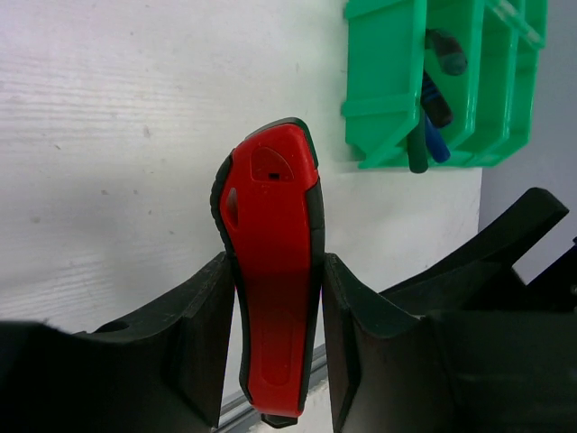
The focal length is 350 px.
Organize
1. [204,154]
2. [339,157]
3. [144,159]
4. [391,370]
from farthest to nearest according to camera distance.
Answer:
[339,157] → [204,154] → [144,159] → [391,370]

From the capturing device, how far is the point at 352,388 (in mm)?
70

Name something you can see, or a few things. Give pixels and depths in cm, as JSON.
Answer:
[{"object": "tray", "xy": [388, 81], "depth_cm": 30.8}, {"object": "red handle", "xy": [272, 271], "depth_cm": 13.2}]

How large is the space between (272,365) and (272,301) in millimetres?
33

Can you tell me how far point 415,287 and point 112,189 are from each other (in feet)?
0.615

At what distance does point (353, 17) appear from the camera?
1.067ft

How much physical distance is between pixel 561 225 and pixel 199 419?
69.0 centimetres

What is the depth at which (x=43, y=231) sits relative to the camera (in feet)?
0.594

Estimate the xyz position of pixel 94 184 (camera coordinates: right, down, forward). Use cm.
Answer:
(-11.0, -2.1, 19.6)

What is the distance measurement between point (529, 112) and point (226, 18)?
488mm

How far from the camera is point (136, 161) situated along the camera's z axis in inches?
8.31

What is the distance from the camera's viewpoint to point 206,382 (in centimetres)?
9.6

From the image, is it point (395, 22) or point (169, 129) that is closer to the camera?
point (169, 129)

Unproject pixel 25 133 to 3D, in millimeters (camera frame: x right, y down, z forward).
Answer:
(-131, -43, 172)

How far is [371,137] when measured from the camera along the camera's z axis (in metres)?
0.328

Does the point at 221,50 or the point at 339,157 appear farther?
the point at 339,157

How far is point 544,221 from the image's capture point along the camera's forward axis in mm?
189

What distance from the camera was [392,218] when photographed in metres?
0.438
